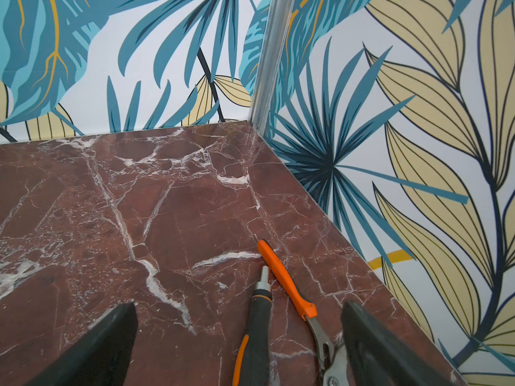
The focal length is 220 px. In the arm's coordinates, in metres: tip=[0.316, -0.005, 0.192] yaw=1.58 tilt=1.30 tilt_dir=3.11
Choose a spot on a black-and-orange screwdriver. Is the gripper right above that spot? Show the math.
Black-and-orange screwdriver: pixel (256, 320)
Spot straight below the gripper: below the picture
Gap right in the picture ≈ 0.041 m
Gap up in the picture ≈ 0.050 m
Picture right, in the arm's axes = (cos(yaw), sin(yaw)) = (cos(1.58), sin(1.58)) = (-0.009, 1.000)
Picture up, in the arm's axes = (-sin(yaw), cos(yaw)) = (-1.000, -0.009)
Move = gap right × picture right + gap up × picture up = 0.041 × (-0.009, 1.000) + 0.050 × (-1.000, -0.009) = (-0.050, 0.041) m
Goal = tip + move = (0.316, -0.005) + (-0.050, 0.041) = (0.266, 0.036) m
Length of the move = √((-0.050)² + 0.041²) = 0.065 m
Lined up (within 0.02 m)? 0.065 ≥ 0.02, so no
